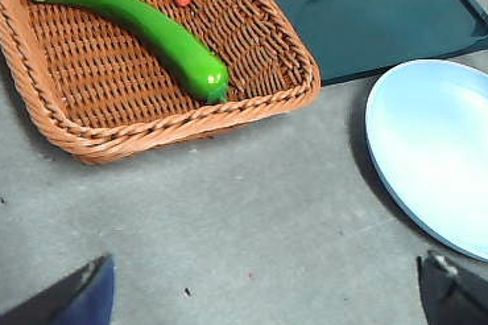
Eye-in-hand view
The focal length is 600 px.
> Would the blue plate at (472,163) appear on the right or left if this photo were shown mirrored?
left
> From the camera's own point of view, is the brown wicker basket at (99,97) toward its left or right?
left
